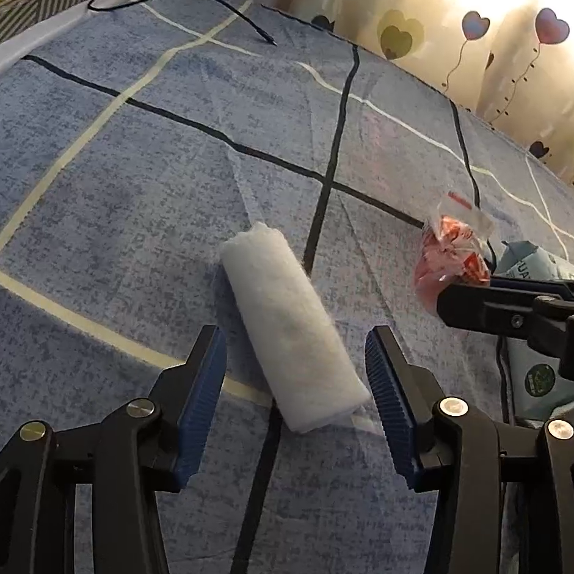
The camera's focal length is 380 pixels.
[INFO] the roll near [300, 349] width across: 4 cm
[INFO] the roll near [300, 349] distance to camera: 16 cm
